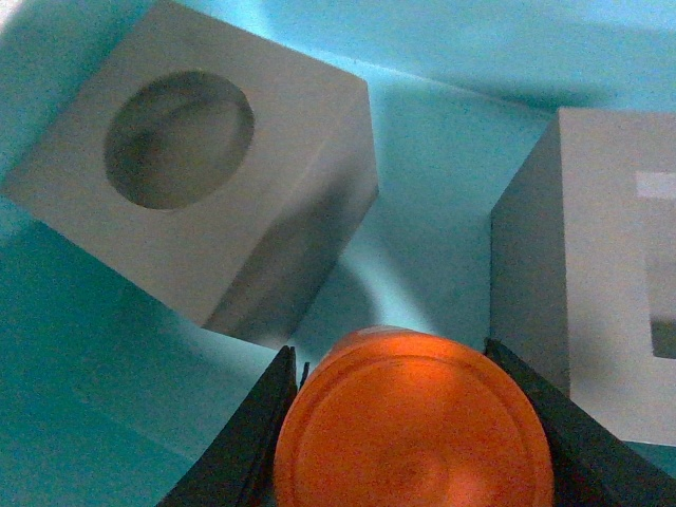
what is distance of the orange cylinder at pixel (414, 424) to the camera
In m, please. No need to be exact.
Roughly 0.07m from the viewpoint.
Could you check if pixel (305, 102) is closer to the camera than 0.085m? Return a boolean.
false
I'm wondering how far pixel (544, 389) is from the orange cylinder at pixel (414, 424). In m, please. No need to be exact.
Close to 0.03m.
If I'm looking through this camera, how far away is pixel (544, 389), in m? No need to be exact.
It's roughly 0.08m from the lens.
Depth-wise, pixel (123, 226) or pixel (579, 345): which comes first?
The nearer one is pixel (579, 345).
how far between pixel (503, 481) and pixel (123, 226)
In m, please. No need to be exact.
Around 0.11m, point to point.
